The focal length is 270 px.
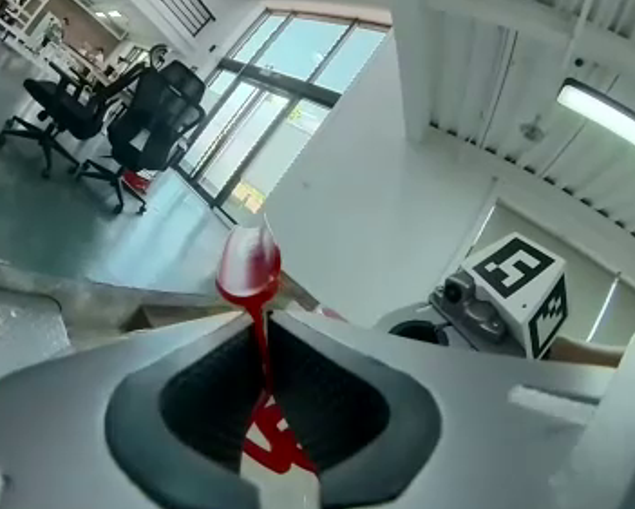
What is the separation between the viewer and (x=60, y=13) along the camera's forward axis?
2.845 meters

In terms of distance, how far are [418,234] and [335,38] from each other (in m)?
3.920

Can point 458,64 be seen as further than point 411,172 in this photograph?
No

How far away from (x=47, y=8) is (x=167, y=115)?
653.3 centimetres

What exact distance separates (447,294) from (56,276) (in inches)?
49.75

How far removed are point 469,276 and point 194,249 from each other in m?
2.348

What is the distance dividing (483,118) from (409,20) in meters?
1.334

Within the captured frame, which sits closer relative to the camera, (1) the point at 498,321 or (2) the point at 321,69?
(1) the point at 498,321

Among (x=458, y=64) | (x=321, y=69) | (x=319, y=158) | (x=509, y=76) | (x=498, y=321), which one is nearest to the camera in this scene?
(x=498, y=321)

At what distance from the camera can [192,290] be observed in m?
1.652

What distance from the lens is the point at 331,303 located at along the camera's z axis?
3.249 metres

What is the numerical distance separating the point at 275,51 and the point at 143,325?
5.536 m

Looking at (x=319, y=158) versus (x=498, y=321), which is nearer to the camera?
(x=498, y=321)

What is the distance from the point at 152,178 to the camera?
7.979 ft

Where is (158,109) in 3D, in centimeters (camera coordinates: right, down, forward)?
(-101.8, -90.3, 139.4)

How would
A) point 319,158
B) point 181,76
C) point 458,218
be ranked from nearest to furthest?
point 181,76
point 458,218
point 319,158

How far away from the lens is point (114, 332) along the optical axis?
1.230 meters

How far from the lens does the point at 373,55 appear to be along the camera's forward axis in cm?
344.8

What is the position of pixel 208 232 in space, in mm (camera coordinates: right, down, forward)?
(-1256, -220, 3042)

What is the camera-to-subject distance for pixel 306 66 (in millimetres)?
4225

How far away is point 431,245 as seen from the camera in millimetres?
3021

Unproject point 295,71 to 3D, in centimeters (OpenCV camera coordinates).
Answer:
(-29.5, -331.3, 427.4)

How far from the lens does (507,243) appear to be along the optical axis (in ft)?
0.826
